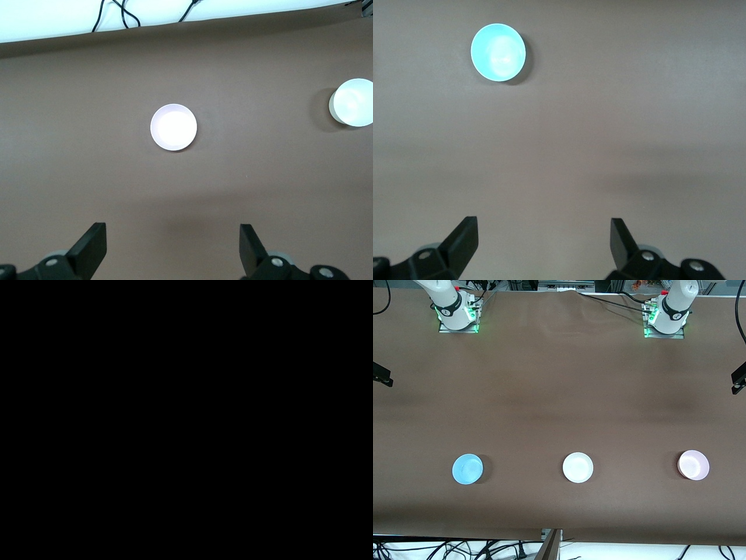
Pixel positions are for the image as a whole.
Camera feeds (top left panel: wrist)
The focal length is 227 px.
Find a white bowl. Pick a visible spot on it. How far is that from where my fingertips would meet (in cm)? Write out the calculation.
Where the fingertips would meet: pixel (174, 227), depth ≈ 16.4 cm
White bowl: pixel (353, 102), depth ≈ 57.8 cm
Forward = object depth - fingertip depth = 57.8 - 16.4 = 41.4 cm
Right of the fingertips ≈ 43.7 cm
Down from the fingertips ≈ -16.4 cm
Distance = sqrt(forward^2 + right^2 + down^2) = sqrt(41.4^2 + 43.7^2 + (-16.4)^2) = 62.4 cm
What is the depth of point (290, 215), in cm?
58.9
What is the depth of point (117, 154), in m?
0.624
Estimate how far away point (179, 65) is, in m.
0.620
